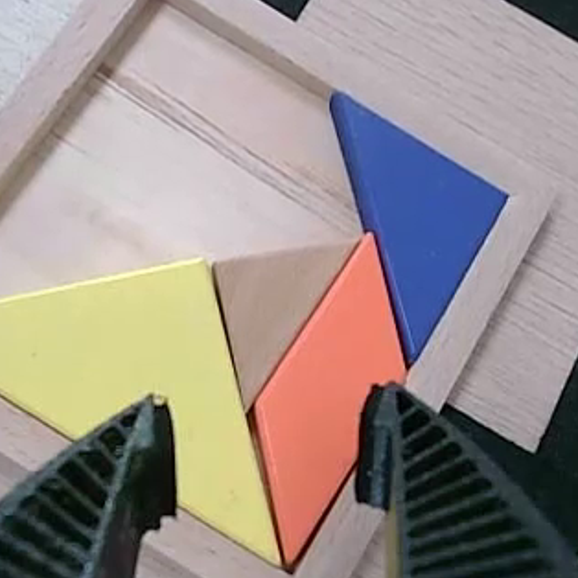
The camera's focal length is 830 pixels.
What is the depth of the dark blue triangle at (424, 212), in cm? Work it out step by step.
Real span ≈ 3.4 cm
Edge pixels: (366, 231), (497, 189)
Span in pixels = sqrt((497 - 366)^2 + (231 - 189)^2) = 138 px
Distance = focal length * real span / span in pixels = 830 * 3.4 / 138 = 20.4 cm
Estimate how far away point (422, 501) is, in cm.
10.2
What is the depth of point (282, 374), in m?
0.183
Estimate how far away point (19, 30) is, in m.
0.204
